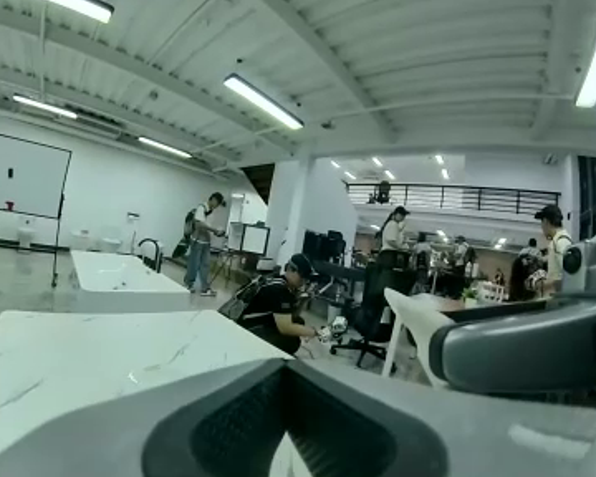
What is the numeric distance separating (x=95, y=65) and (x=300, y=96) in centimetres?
284.0

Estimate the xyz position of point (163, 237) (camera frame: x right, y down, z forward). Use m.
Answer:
(-3.076, -0.011, 5.226)

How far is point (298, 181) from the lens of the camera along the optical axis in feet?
13.967

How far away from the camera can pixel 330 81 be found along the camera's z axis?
2.518m

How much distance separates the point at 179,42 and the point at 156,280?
2.437 metres

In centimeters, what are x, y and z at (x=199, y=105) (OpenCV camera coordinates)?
(-133.6, -184.2, 301.8)

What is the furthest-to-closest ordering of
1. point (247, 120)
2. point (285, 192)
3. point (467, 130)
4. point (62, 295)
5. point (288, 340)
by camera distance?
1. point (285, 192)
2. point (247, 120)
3. point (467, 130)
4. point (62, 295)
5. point (288, 340)

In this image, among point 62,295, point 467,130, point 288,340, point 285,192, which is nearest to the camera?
point 288,340

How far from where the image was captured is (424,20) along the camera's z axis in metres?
1.439

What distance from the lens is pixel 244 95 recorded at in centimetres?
245.7

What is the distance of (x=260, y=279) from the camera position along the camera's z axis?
6.422 ft

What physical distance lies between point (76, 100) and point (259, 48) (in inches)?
133.17

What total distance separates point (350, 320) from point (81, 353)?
2.230 m

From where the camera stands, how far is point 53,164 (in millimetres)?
2243

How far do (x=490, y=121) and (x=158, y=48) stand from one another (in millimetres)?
3983

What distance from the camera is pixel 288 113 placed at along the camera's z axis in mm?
2807

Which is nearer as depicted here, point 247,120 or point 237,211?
point 247,120

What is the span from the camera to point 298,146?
4433 mm

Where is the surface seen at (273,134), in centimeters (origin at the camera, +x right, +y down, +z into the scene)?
(-40.2, -179.4, 409.4)

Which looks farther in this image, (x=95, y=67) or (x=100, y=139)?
(x=100, y=139)

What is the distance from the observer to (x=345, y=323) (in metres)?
1.883

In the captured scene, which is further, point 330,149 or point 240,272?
point 240,272

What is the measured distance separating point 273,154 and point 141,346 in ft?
14.883
